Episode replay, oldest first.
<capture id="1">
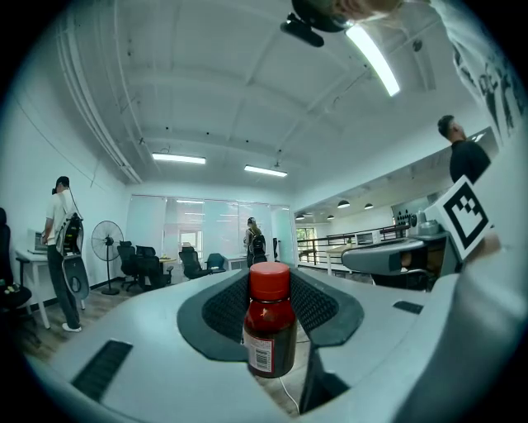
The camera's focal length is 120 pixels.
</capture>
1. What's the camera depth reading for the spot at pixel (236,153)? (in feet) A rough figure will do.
11 ft
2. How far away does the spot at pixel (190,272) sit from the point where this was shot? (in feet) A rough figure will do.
8 ft
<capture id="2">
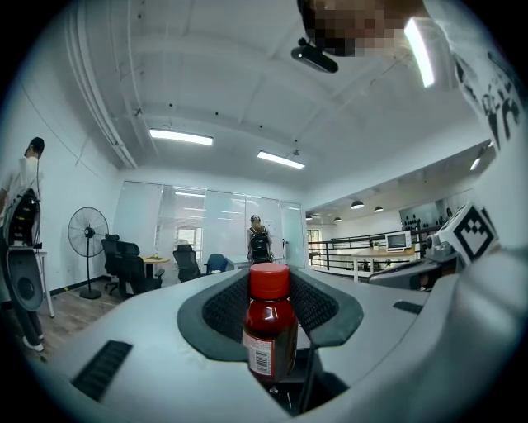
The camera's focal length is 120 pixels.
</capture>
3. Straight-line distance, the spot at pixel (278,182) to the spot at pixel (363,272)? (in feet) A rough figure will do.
12 ft
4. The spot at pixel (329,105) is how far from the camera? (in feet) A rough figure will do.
7 ft
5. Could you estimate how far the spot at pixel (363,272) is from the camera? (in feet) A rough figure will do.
8 ft
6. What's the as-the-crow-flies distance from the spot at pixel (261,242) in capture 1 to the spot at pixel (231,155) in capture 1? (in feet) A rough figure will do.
9 ft
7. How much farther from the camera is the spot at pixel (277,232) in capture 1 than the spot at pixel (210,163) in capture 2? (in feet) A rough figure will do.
6 ft
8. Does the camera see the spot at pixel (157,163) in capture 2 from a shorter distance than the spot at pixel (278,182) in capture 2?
yes
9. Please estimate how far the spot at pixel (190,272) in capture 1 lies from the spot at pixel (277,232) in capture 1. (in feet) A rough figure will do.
11 ft
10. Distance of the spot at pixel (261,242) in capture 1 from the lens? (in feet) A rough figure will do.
8 ft
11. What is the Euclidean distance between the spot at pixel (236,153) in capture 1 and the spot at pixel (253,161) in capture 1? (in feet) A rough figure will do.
2 ft
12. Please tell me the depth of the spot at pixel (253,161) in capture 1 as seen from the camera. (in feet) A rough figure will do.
13 ft
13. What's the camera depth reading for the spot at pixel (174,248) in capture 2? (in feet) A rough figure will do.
8 ft
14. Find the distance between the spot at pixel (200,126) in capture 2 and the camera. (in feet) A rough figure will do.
8 ft
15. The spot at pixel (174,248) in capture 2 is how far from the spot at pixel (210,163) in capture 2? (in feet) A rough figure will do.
8 ft
